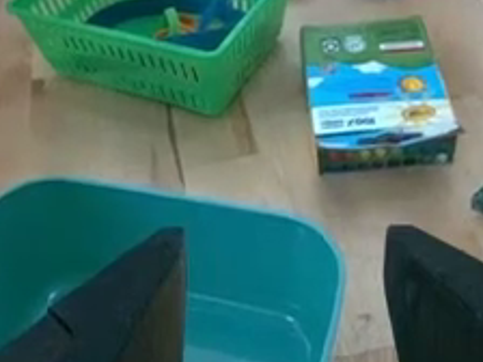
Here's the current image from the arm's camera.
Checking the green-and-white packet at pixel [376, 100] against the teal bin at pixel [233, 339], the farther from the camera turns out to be the green-and-white packet.
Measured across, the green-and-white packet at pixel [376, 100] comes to 7.2 cm.
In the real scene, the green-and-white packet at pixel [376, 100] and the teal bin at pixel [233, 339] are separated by 14.3 cm, point to point.
